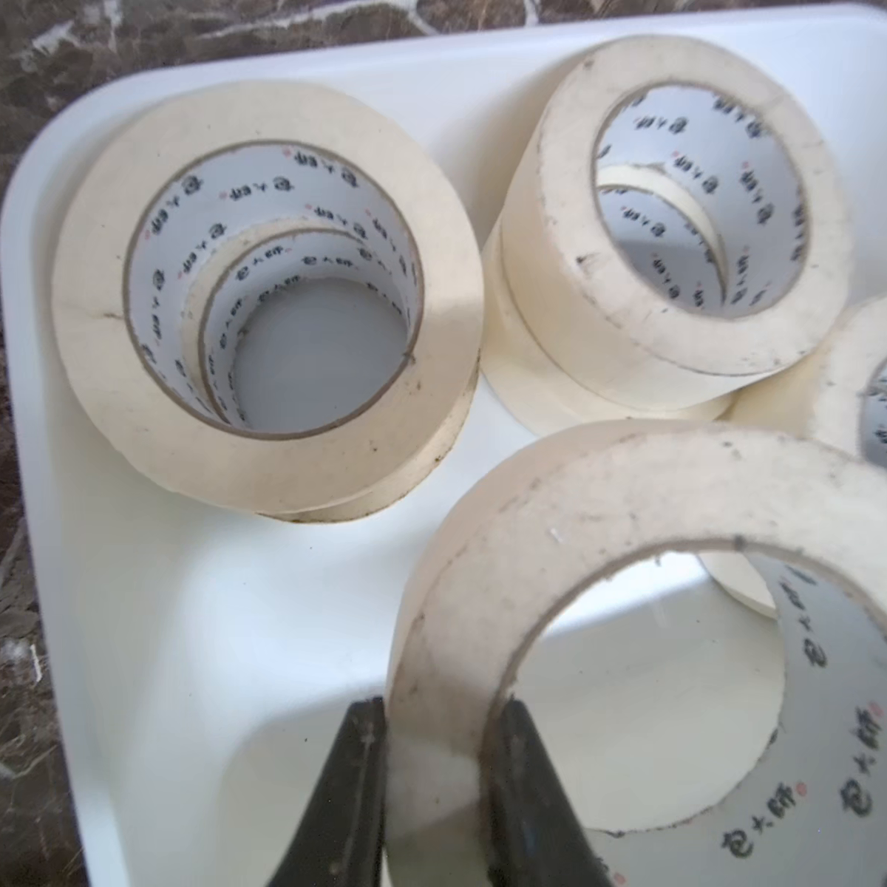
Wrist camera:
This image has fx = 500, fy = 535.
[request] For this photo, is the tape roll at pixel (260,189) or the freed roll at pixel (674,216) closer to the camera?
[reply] tape roll
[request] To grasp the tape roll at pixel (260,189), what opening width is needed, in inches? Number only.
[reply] 4.6
